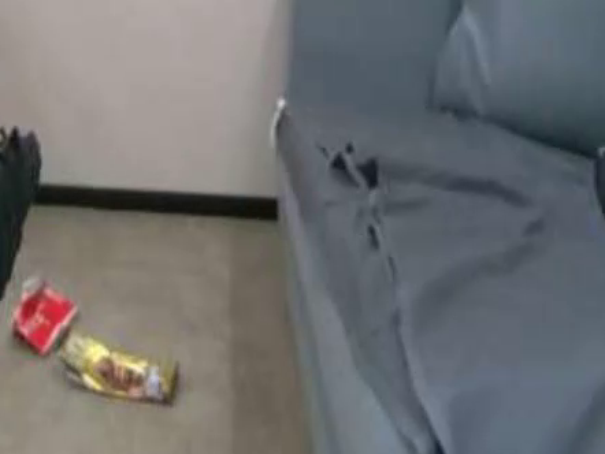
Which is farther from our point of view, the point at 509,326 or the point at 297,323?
the point at 297,323

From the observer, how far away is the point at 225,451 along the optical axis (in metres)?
1.01

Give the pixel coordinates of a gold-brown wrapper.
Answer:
(119, 368)

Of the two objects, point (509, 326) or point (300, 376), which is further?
point (300, 376)

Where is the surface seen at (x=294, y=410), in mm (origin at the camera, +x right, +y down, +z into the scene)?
(-15, 227, 1131)

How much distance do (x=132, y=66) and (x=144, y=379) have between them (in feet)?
2.87

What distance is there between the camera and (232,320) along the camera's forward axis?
1.37 m

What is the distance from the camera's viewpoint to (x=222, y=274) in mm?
1557

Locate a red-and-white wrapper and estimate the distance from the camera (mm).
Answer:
[45,315], 1228 mm

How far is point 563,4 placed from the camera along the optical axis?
4.121 feet

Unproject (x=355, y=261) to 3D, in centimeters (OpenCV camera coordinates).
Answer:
(5.3, 2.6, 69.4)

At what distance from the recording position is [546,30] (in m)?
1.29

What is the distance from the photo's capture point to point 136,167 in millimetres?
1839

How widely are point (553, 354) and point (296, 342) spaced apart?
0.75 meters

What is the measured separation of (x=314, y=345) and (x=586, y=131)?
2.224 feet

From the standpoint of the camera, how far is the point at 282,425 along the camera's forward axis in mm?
1088

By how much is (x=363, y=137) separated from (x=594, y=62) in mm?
423

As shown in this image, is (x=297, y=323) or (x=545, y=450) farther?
(x=297, y=323)

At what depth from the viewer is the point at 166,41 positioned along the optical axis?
5.846 feet
